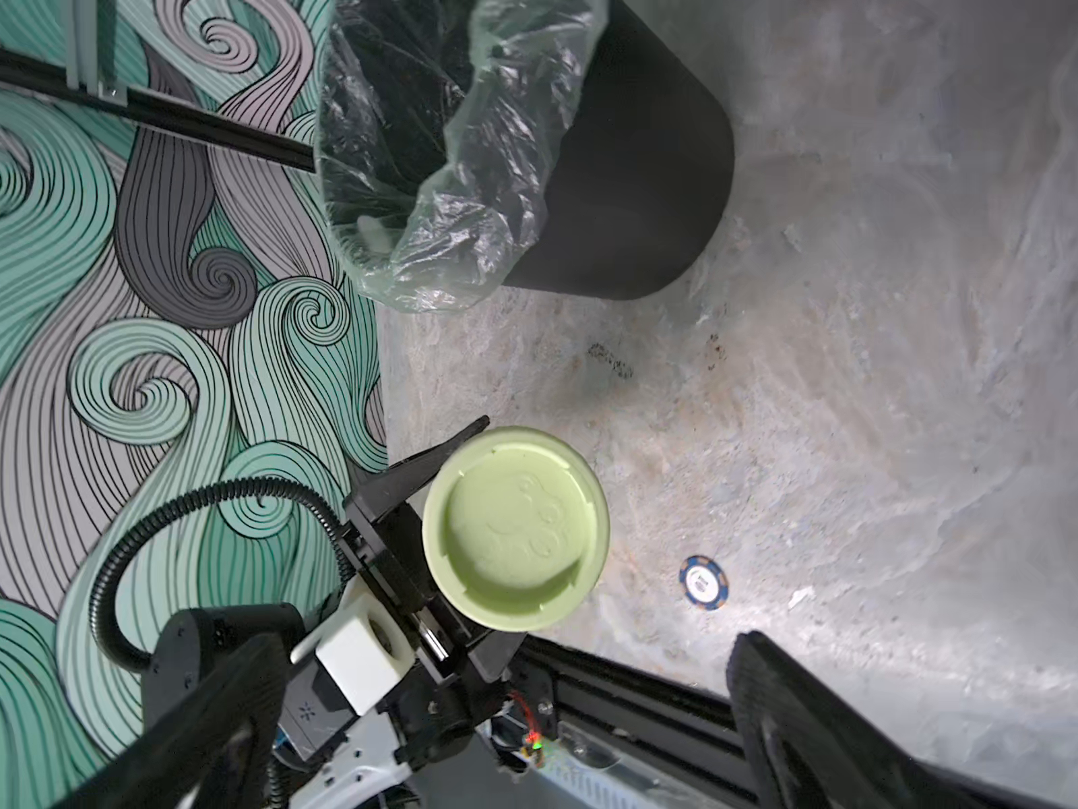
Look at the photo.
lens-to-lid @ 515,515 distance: 191 mm
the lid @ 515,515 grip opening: 76 mm
